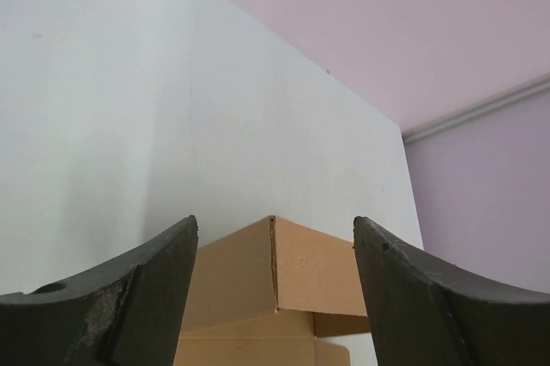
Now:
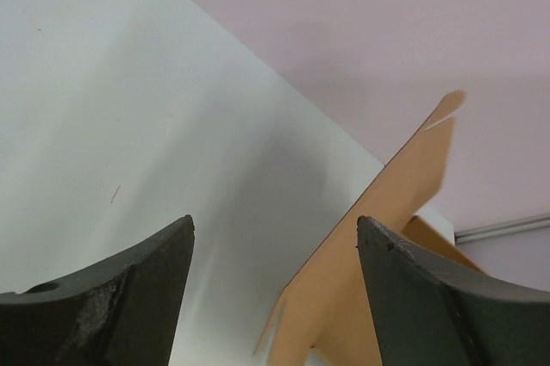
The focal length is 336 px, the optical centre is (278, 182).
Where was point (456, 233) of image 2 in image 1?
[403, 134]
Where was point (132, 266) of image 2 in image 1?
on the gripper
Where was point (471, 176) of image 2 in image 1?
[420, 70]
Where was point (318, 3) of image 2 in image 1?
out of view
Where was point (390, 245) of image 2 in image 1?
on the gripper
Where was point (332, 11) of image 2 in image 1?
out of view
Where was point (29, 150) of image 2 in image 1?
out of view
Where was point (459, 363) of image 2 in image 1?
on the gripper
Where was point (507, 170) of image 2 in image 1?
[456, 57]
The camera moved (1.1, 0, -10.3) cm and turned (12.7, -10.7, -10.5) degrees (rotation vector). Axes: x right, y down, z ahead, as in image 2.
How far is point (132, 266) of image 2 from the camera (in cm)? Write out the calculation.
In image 1: it moves with the camera, so can't triangulate
Estimated depth ≈ 9.0 cm
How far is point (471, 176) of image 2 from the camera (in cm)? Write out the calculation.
In image 1: (420, 70)
Lens distortion: small
Corrected for the turn = (420, 70) rotated by (-12.7, 10.7, 10.5) degrees = (506, 176)
Shift in x = 506 - 471 = 35 px
Pixels from centre = 506 - 278 = 228 px
Depth = (focal length · move right - pixels from centre · move ahead) / shift = (336 · 1.1 - 228 · (-10.3)) / 35 = (369.6 - (-2348.4)) / 35 = 2718 / 35 = 77.7 cm
